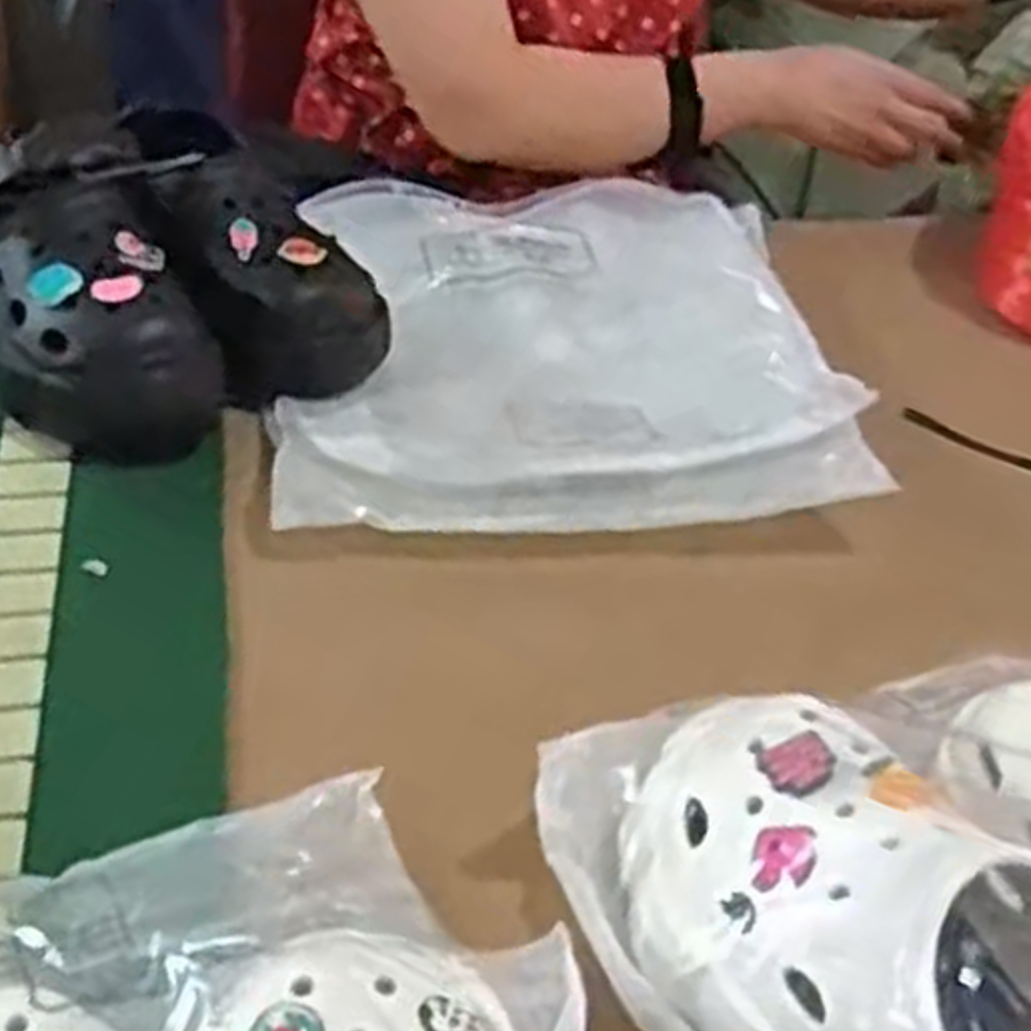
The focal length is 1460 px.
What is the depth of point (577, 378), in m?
0.870
